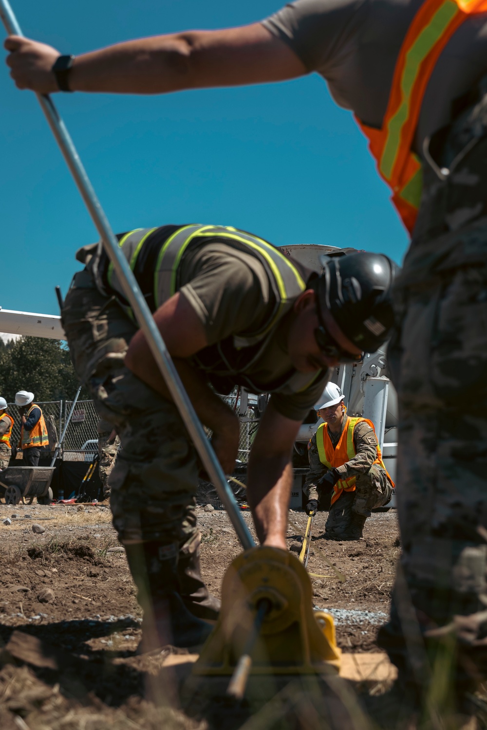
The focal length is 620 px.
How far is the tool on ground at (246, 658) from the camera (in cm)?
155.5
